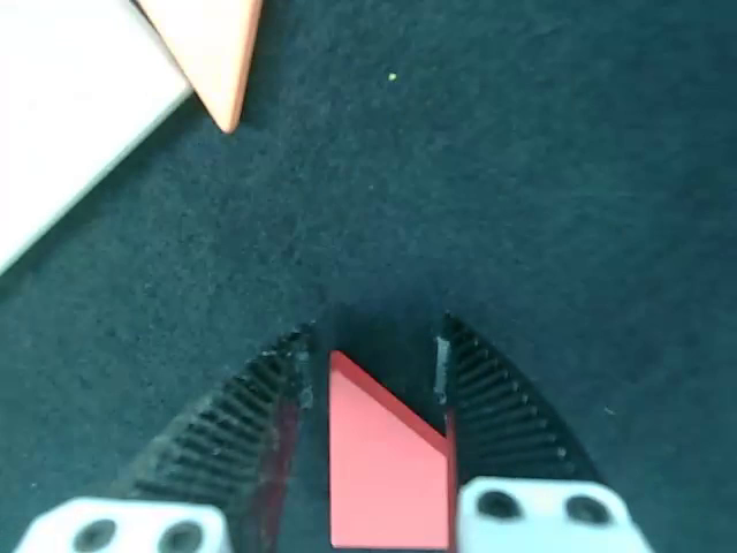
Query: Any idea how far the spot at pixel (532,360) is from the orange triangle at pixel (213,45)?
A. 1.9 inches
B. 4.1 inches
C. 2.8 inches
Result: B
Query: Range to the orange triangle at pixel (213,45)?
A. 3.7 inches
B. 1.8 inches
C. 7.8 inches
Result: A
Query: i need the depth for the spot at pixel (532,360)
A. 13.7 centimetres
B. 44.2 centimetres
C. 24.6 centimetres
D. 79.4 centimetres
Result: A
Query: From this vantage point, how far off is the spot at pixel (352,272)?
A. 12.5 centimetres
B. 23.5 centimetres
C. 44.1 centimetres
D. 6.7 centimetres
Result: A
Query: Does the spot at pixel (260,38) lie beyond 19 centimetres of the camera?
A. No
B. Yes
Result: A
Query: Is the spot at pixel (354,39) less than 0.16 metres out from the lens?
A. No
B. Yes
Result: B
